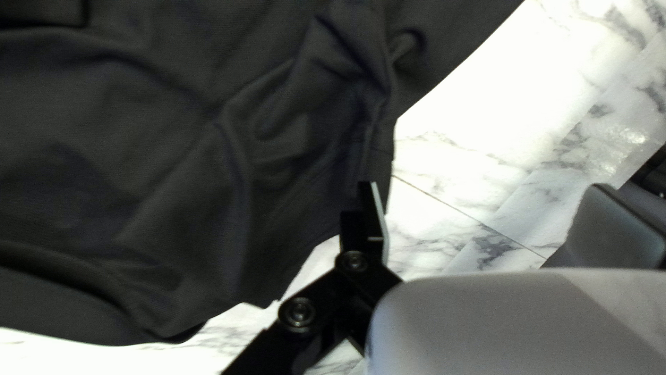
[request] Tell me the distance between the creased t-shirt at (x=208, y=160) and the surface at (x=656, y=225). I need it in meters.
[reply] about 0.177 m
[request] Can you tell how far the surface at (x=95, y=326) is from the camera in meters?
[reply] about 0.203 m
[request] What's the distance between the surface at (x=114, y=306) and the surface at (x=284, y=39) in meters?
[reply] about 0.171 m
[request] The surface at (x=109, y=45) or the surface at (x=114, y=306): which one is nearer the camera?
[reply] the surface at (x=109, y=45)
